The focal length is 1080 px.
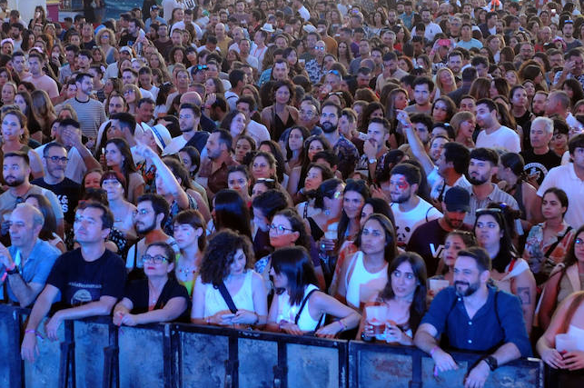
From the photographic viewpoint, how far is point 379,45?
16.3m

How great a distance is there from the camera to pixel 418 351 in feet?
16.7

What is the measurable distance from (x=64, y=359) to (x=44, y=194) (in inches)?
73.8

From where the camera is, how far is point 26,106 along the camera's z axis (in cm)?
1049

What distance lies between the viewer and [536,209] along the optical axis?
777cm

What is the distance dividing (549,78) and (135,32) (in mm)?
7750

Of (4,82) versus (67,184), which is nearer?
(67,184)

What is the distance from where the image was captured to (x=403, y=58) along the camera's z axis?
13443 millimetres

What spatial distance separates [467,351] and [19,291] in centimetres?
241

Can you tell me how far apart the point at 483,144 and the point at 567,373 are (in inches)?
169

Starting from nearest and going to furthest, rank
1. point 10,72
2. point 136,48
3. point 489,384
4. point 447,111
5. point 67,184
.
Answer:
point 489,384 < point 67,184 < point 447,111 < point 10,72 < point 136,48

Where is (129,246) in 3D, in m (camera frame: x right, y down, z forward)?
(-1.02, 0.33, 6.76)

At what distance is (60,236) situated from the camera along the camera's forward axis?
702 cm

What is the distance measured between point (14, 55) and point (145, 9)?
1066 cm

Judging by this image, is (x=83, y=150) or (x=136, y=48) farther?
(x=136, y=48)

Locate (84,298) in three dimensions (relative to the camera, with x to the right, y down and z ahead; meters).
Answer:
(-1.10, 0.55, 5.70)

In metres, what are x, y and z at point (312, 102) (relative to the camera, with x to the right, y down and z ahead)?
(0.19, -0.87, 10.18)

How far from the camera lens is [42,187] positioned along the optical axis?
779 cm

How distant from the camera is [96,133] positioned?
1085 cm

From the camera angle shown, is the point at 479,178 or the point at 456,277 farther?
the point at 479,178

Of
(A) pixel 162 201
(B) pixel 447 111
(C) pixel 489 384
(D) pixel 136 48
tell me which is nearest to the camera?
(C) pixel 489 384

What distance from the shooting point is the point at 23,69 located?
40.7 ft

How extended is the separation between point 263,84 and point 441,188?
531 centimetres
